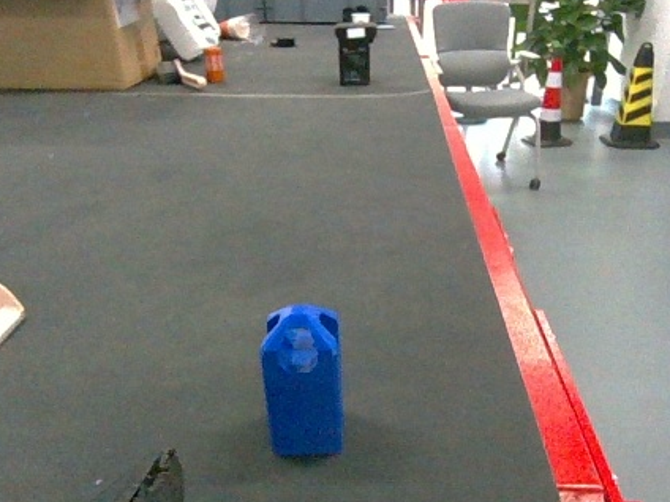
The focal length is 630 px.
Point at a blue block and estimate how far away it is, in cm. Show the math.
Location: (299, 349)
Edges: (264, 382), (339, 379)
Size in pixels = √((339 - 264)² + (382 - 379)²) = 75 px
True size ≈ 4.5 cm
Distance = focal length · true size / size in pixels = 630 · 4.5 / 75 = 37.8 cm
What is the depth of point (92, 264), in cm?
67.4
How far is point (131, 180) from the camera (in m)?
0.920
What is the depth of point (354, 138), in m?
1.118
